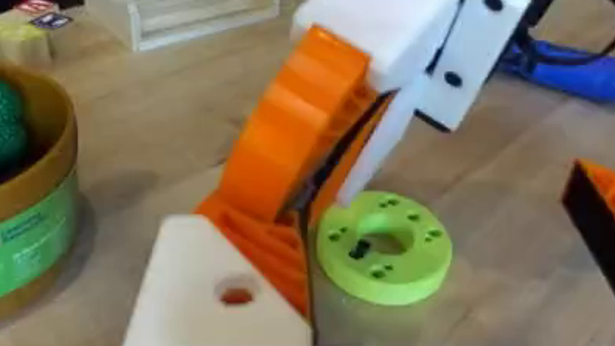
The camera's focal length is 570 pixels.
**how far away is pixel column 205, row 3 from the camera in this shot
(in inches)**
24.5 inches.

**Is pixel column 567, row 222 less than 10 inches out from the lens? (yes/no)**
No

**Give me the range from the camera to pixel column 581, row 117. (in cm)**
That's 57.0 centimetres.

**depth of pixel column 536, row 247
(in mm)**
Roughly 418 millimetres.

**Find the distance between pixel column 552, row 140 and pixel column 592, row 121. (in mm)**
It's about 68 millimetres.

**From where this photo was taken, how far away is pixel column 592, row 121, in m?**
That's 0.564 metres.

